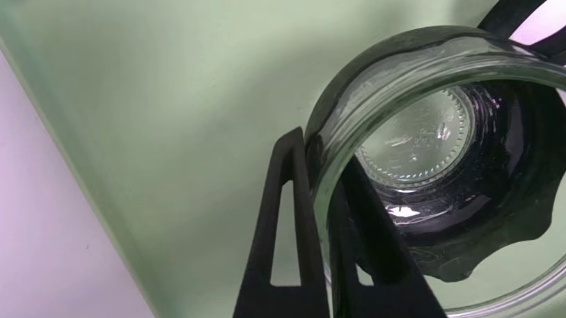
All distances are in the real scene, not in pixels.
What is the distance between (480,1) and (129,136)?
0.152 metres

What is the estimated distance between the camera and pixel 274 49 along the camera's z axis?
184mm

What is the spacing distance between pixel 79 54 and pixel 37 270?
0.101 metres

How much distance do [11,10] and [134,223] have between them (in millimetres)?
107

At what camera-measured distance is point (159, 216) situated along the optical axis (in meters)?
0.195

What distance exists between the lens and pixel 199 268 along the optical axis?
0.195 m

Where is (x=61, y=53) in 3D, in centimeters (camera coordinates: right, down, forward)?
(-9.6, -4.6, 19.3)

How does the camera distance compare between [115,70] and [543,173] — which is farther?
[115,70]

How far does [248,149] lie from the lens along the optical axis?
18.8 cm

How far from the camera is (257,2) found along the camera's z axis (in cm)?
18.3

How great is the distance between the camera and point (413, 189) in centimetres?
13.4

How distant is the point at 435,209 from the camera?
12.9cm

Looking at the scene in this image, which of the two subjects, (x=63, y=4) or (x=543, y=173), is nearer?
(x=543, y=173)

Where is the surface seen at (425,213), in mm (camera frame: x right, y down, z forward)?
(41, 16, 130)

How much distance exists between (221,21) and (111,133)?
6.8cm

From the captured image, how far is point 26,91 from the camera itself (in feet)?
0.646

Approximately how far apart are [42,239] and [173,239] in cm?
6.3

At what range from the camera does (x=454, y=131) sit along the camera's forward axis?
13.0cm

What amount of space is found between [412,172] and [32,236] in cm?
17.2

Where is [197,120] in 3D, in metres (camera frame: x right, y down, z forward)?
(-0.036, -0.016, 0.189)
